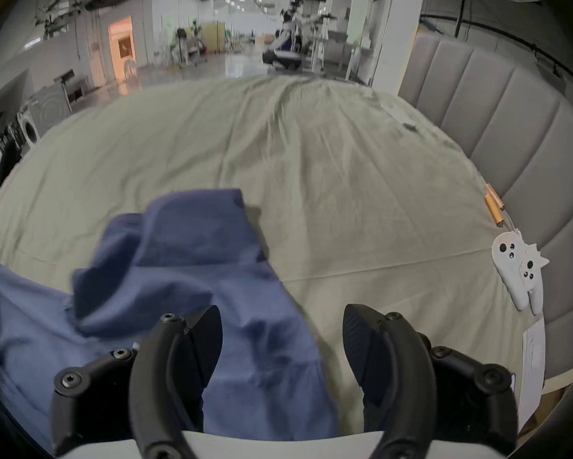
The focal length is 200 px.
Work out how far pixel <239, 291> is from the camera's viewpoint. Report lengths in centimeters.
about 14.0 centimeters
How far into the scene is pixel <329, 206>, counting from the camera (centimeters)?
about 19.5 centimeters
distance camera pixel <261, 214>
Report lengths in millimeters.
about 184 millimeters
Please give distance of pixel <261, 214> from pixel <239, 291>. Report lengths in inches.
about 3.0 inches
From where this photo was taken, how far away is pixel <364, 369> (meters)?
about 0.075 meters
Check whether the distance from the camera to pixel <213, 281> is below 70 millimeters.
no
